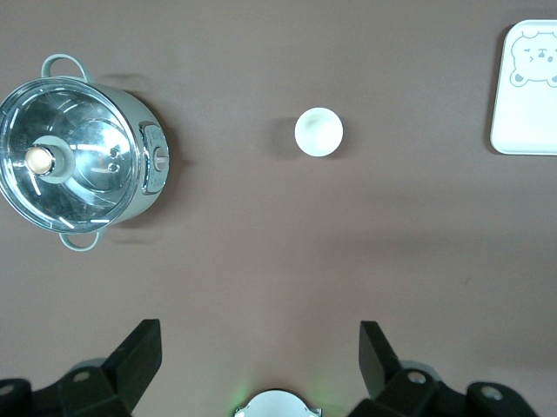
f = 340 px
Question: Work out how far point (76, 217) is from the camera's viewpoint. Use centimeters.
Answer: 57.1

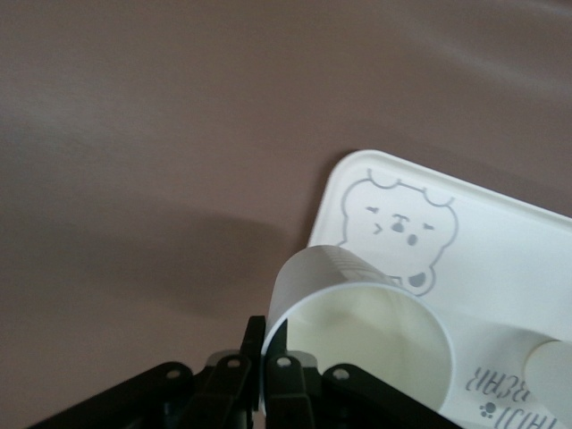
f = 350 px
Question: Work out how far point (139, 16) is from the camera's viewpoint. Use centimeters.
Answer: 24.9

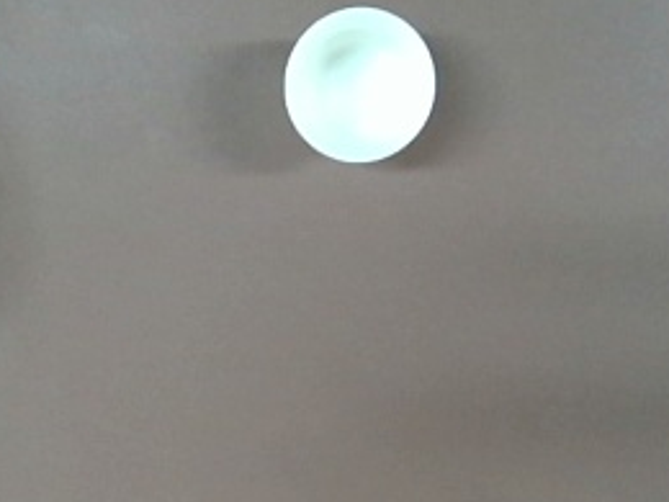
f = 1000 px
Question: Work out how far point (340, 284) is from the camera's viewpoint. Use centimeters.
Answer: 62.0

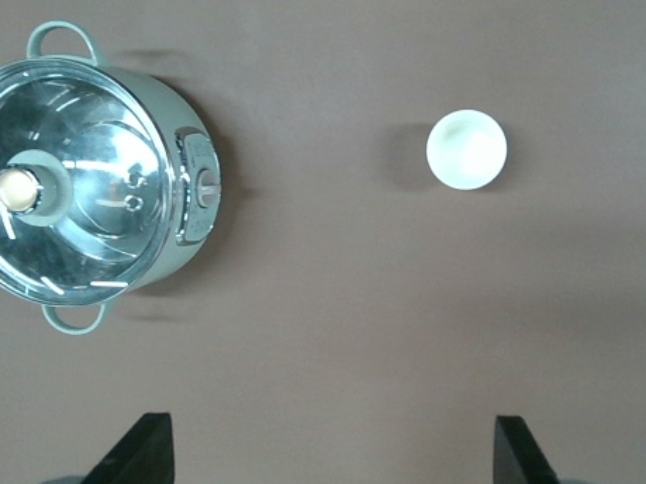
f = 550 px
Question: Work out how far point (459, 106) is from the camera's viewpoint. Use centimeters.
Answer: 59.6

